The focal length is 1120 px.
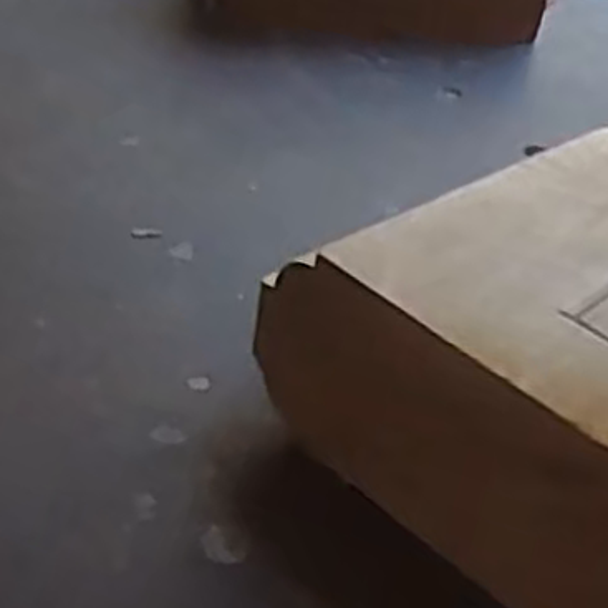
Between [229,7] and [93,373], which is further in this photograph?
[229,7]

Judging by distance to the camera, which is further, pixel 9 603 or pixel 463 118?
pixel 463 118

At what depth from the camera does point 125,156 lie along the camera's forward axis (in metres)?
0.266

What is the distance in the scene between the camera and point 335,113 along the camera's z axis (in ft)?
0.993

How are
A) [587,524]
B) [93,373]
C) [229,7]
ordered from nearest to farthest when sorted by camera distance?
[587,524] → [93,373] → [229,7]

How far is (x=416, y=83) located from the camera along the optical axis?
1.049 ft

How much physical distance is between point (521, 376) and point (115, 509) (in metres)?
0.066

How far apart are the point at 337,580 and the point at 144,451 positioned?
40 millimetres

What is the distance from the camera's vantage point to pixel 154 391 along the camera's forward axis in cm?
19.8

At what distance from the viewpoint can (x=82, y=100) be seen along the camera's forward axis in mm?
288

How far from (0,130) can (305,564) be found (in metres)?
0.151

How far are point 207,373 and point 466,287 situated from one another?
0.057 meters

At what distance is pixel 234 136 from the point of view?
0.285 meters

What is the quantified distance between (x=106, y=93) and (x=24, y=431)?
5.21 inches

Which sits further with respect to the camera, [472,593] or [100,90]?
[100,90]

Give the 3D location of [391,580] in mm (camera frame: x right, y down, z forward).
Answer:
(13, 41, 167)

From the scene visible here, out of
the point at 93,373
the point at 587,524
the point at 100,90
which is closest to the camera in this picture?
the point at 587,524

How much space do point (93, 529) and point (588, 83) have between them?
0.219 meters

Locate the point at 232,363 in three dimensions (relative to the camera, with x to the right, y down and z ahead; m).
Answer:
(-0.013, 0.011, 0.205)

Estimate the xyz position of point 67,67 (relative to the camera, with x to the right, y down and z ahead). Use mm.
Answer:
(-65, -65, 305)

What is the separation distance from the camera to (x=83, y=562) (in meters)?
0.163

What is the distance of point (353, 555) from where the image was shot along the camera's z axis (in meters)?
0.170

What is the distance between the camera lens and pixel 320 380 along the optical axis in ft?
0.589
